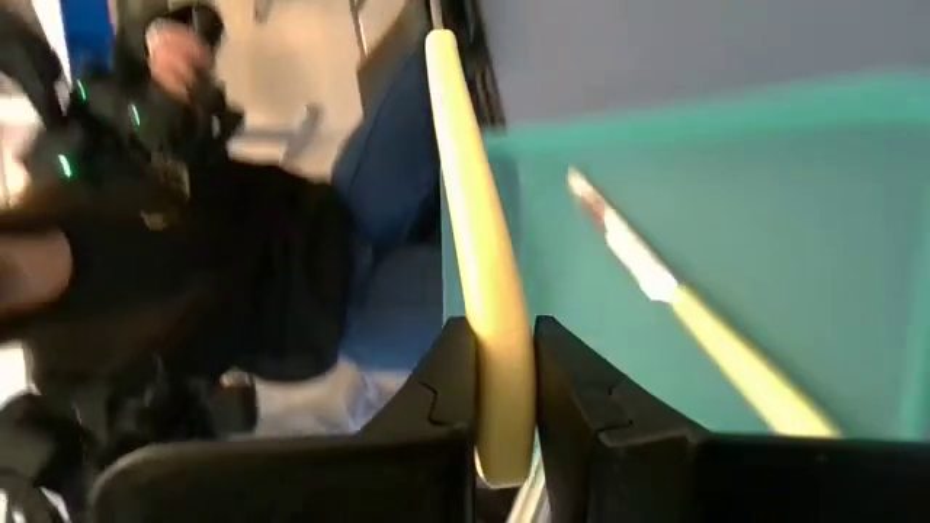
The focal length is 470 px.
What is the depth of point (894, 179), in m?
0.183
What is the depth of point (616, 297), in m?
0.300
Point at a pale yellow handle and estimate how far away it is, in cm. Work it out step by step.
Position in the image: (786, 408)
Endpoints: (734, 385), (762, 357)
Size in pixels = √((762 − 734)² + (385 − 357)²) = 40 px
Physical size ≈ 2.0 cm
Distance = focal length × physical size / size in pixels = 470 × 2.0 / 40 = 23.5 cm
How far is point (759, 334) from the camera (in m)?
0.232
